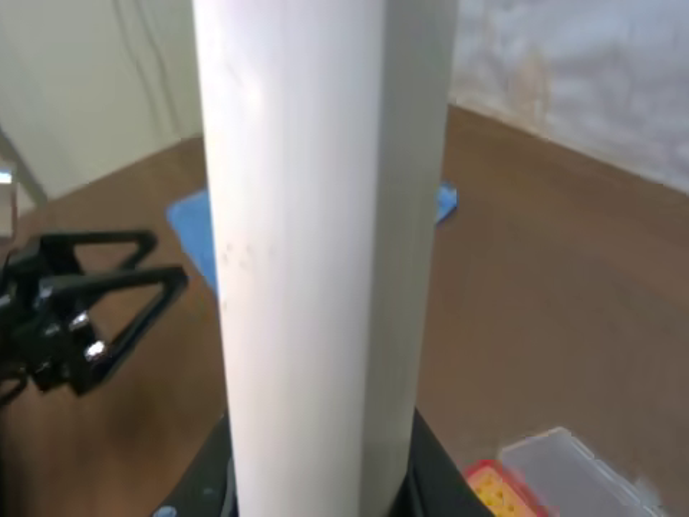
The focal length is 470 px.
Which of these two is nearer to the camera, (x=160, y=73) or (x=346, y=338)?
(x=346, y=338)

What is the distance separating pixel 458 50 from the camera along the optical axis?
2.322ft

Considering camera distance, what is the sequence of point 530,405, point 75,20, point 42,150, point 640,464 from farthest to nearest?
point 42,150
point 75,20
point 530,405
point 640,464

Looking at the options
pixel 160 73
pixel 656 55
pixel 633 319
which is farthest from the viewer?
pixel 160 73

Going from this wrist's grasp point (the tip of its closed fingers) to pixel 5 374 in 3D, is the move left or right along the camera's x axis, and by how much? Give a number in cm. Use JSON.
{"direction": "left", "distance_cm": 20.6}

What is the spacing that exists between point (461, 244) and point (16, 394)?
1.613 ft

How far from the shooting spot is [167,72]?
1.52m

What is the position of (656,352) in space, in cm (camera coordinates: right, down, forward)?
(25.4, 7.7, 39.7)

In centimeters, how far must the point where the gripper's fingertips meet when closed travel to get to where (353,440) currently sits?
3.9

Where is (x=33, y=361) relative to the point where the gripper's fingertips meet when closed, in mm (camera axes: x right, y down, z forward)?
(-175, 28, 161)

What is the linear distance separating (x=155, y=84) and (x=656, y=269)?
4.952 ft

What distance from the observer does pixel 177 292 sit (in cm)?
28.3

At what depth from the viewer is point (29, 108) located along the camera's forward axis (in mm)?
1286

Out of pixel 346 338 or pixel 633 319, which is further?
pixel 633 319

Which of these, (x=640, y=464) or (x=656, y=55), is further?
(x=656, y=55)

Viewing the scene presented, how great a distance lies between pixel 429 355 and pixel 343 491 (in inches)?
14.83

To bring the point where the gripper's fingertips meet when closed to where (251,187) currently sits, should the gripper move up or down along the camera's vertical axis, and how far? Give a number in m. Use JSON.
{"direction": "up", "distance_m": 0.039}

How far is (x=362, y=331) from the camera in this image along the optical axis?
5.6cm

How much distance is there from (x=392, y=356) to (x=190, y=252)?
1.862 feet

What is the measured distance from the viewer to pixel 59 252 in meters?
0.33

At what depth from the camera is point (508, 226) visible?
535mm

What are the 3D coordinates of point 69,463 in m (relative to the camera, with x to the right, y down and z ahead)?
(-0.245, 0.183, 0.401)

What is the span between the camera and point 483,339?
0.43 metres

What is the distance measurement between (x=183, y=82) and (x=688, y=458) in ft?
5.37

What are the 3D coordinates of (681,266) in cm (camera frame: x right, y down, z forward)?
(31.4, 0.7, 45.6)

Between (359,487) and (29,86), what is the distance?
62.13 inches

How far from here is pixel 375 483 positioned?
2.63 inches
